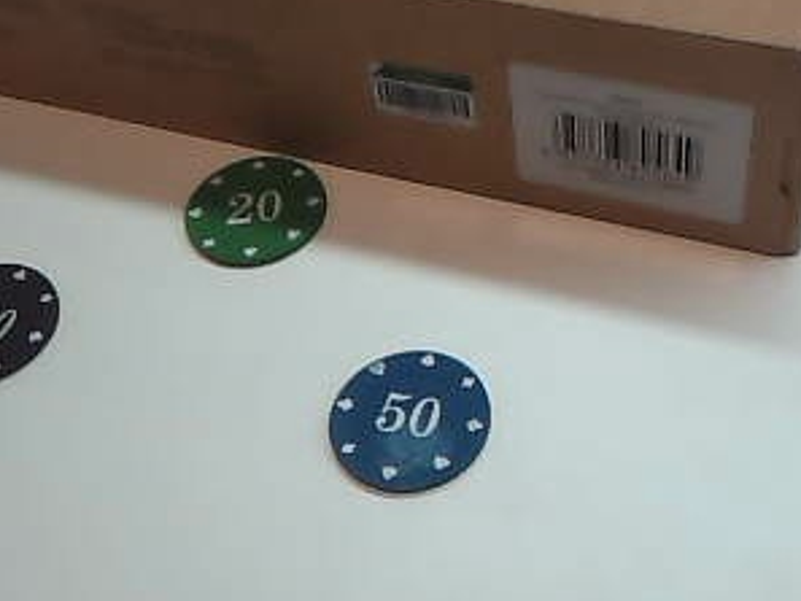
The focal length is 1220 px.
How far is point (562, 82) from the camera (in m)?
0.294
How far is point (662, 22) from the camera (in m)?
0.273
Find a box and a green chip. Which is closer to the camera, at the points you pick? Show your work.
Box: pixel (610, 47), depth ≈ 28.0 cm
Green chip: pixel (257, 208), depth ≈ 33.6 cm
Compare the depths: 28.0 < 33.6
Answer: box
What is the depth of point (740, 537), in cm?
26.7
